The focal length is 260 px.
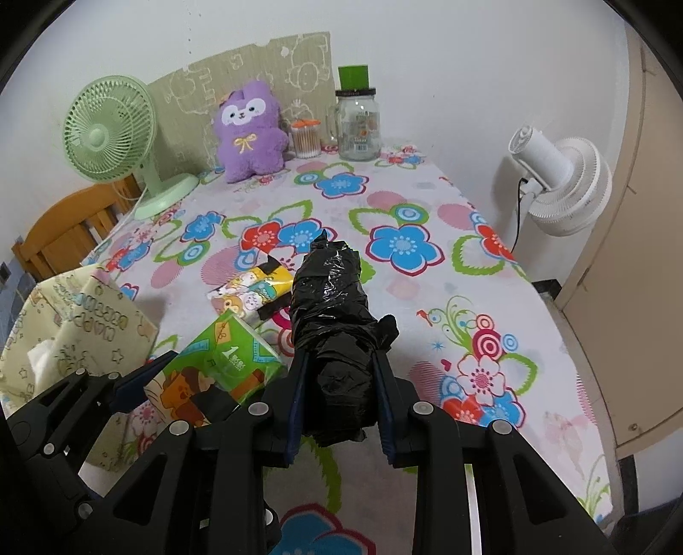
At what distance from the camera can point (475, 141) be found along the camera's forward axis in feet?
1.74

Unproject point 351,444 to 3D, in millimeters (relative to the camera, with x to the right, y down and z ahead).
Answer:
(8, 95, 146)

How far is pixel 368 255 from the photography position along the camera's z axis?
261mm

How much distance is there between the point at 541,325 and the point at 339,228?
0.780 ft

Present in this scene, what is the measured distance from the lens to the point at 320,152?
0.50m

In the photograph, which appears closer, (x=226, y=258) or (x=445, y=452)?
(x=445, y=452)

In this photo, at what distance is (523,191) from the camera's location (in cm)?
48.0

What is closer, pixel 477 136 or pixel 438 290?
pixel 438 290

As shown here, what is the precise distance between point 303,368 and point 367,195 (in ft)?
0.98

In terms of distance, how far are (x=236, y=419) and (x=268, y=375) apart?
0.04 metres

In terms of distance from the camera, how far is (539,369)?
15.8 cm

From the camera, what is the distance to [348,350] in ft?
0.35

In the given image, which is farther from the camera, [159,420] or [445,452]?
[159,420]

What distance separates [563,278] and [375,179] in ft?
4.02

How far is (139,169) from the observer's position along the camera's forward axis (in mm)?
375

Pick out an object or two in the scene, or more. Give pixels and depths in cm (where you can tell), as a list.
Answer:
- wooden chair (68,230)
- crumpled black plastic bag roll (330,299): 12.7 cm

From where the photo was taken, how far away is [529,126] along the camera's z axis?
380mm

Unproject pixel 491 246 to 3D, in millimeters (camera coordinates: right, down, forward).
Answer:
(170, -52, 257)
